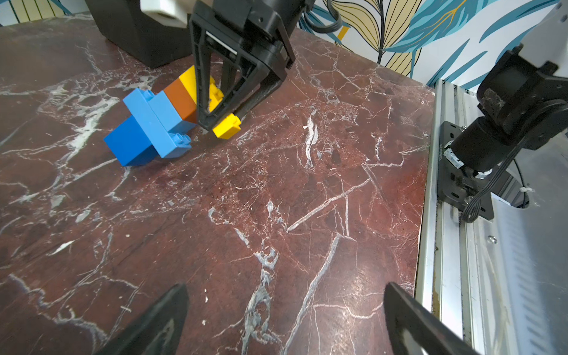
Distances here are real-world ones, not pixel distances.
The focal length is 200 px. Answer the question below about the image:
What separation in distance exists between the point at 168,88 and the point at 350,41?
22.71 inches

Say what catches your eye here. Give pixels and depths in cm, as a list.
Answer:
- yellow bar (226, 126): 20.4 cm

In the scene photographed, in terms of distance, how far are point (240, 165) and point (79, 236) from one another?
0.163 metres

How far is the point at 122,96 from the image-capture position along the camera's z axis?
0.288 metres

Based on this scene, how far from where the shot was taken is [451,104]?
46.2cm

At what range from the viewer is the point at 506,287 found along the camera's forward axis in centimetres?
22.2

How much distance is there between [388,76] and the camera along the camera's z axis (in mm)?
494

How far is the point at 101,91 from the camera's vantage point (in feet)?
0.944

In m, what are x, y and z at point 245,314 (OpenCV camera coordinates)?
(-0.032, 0.108, 0.169)

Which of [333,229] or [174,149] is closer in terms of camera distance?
[174,149]

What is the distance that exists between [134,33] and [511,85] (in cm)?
50.1

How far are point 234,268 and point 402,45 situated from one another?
64.5cm

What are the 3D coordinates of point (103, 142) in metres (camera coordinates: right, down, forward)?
(-0.216, -0.039, 0.240)

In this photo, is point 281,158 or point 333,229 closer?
point 333,229

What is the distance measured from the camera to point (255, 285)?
18.3 centimetres

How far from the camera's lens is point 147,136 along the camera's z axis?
19.8 centimetres

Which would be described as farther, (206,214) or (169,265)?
(206,214)

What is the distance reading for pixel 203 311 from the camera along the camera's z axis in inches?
6.51
